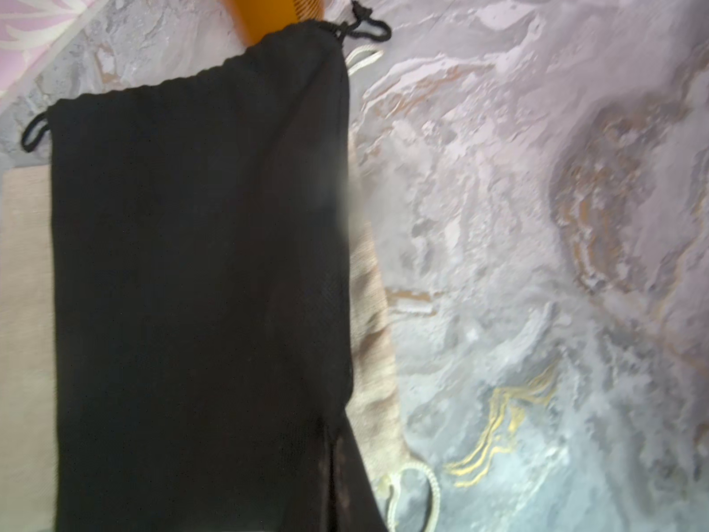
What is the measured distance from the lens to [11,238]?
0.18m

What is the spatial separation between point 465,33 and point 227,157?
172 mm

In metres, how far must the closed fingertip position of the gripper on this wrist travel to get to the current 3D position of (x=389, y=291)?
0.09

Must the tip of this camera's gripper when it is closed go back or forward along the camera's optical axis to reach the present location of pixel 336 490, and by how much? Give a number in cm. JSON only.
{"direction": "back", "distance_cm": 2.9}

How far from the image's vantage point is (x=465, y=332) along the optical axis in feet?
0.56

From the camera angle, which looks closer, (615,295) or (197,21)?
(615,295)

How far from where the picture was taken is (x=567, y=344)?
0.17 metres

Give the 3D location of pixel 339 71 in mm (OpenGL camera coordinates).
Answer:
(-9, 103, -168)

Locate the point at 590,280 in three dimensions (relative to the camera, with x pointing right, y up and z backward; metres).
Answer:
(0.128, -0.007, -0.174)

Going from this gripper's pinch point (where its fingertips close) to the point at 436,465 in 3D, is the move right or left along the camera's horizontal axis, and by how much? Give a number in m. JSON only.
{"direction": "right", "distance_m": 0.050}

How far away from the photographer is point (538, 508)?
0.16 m

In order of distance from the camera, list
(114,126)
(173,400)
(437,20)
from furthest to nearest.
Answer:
(437,20), (114,126), (173,400)

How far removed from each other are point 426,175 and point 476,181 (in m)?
0.03

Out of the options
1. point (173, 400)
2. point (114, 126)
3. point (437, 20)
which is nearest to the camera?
point (173, 400)

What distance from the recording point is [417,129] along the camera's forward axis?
0.624 feet

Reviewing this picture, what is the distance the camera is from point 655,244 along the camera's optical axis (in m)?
0.18

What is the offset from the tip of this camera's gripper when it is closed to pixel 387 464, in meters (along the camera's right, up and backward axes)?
(0.023, -0.041, -0.051)

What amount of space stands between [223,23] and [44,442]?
279 mm

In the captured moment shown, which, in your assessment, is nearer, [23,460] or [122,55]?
[23,460]

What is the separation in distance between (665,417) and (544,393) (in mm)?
56

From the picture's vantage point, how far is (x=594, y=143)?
186 mm

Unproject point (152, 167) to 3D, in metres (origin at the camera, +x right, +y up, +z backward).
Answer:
(-0.125, 0.057, -0.174)

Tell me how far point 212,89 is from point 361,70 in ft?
0.32

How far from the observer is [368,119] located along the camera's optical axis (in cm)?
19.2

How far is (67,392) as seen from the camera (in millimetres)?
157

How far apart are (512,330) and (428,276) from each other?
5.2cm

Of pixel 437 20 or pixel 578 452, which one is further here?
pixel 437 20
